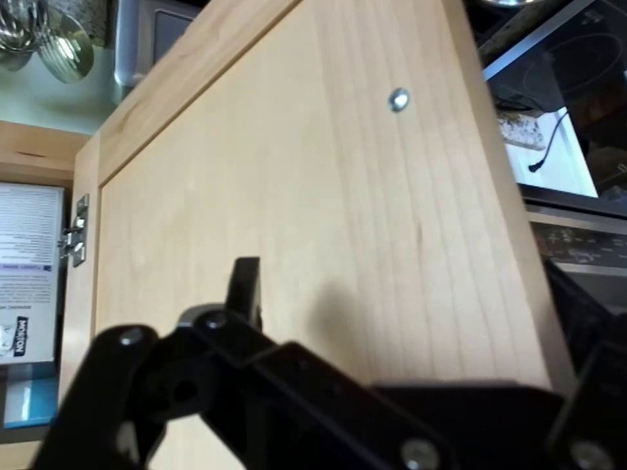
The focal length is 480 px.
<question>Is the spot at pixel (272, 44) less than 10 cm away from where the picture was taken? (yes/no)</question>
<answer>no</answer>
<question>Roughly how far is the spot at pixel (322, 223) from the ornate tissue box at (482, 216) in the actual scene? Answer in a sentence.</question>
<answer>There isn't an ornate tissue box in this view.</answer>
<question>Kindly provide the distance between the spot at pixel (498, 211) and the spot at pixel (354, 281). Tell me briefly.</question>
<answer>About 5.7 cm, straight-line.</answer>
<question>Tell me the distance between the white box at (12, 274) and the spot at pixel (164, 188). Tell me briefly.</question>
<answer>roughly 22.2 cm</answer>
